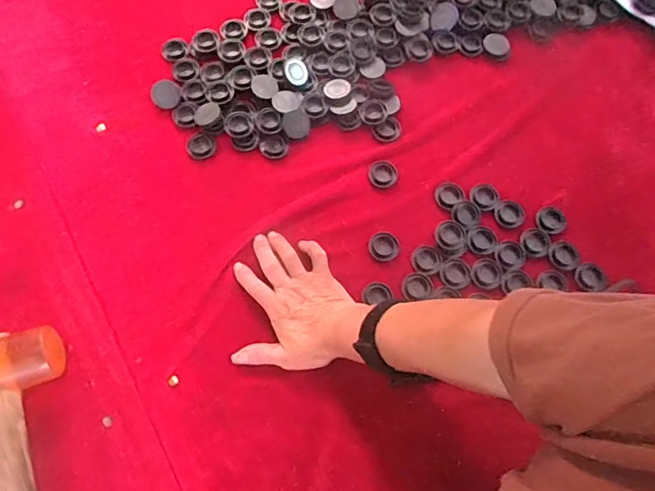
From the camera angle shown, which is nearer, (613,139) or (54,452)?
(54,452)

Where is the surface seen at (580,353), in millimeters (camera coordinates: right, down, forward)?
(136, 58, 274)

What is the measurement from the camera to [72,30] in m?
0.650

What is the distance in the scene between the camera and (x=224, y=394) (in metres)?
0.514

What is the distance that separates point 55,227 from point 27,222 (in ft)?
0.100

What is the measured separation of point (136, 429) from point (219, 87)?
1.291ft

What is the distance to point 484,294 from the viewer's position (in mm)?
553

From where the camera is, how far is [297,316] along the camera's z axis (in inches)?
20.28

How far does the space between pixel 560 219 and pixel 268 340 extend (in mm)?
354

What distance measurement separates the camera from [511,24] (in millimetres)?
676

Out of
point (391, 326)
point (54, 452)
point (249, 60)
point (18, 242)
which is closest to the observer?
point (391, 326)

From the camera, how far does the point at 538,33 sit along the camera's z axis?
687 millimetres

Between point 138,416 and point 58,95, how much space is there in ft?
1.287

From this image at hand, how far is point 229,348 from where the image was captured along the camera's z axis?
52.4cm

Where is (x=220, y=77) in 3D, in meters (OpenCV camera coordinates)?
(-0.131, -0.205, 0.624)

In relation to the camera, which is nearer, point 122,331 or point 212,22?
point 122,331

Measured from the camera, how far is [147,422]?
506 mm

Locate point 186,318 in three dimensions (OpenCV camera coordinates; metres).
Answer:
(-0.149, 0.077, 0.540)

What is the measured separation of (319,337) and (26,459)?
0.287 m

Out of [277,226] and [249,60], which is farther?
[249,60]

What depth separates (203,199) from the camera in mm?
585

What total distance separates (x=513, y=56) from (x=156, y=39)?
1.527 feet

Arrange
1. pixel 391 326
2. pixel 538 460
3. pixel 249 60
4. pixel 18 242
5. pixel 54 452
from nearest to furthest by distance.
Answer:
pixel 538 460 → pixel 391 326 → pixel 54 452 → pixel 18 242 → pixel 249 60
